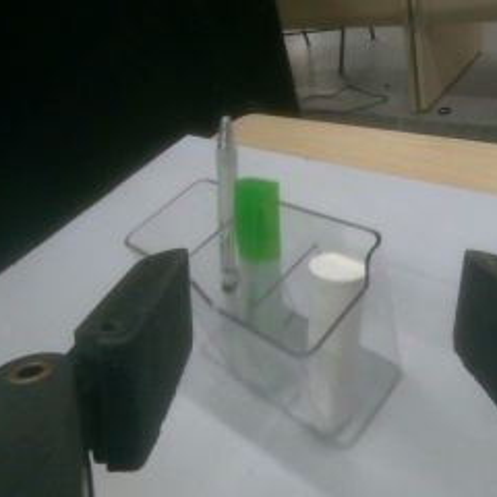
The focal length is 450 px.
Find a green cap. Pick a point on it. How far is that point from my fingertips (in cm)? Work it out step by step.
Where the fingertips would meet: at (318, 275), depth ≈ 11.2 cm
Green cap: at (257, 208), depth ≈ 22.2 cm
Forward = object depth − fingertip depth = 22.2 − 11.2 = 11.0 cm
Right of the fingertips ≈ -2.1 cm
Down from the fingertips ≈ -2.6 cm
Distance = √(forward² + right² + down²) = √(11.0² + (-2.1)² + (-2.6)²) = 11.5 cm
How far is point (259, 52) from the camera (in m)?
1.359
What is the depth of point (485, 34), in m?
2.129
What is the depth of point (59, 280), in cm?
40.9
